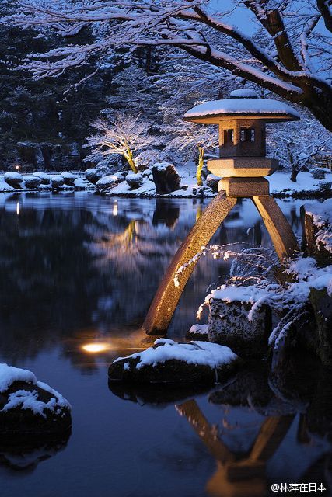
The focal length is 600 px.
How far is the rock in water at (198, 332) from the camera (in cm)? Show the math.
Edges: (186, 333), (208, 333)
Actual size ≈ 27.7 cm
Apparent size = 208 − 186 = 22 px
Depth = focal length × actual size ÷ apparent size = 600 × 27.7 ÷ 22 = 755.5 cm
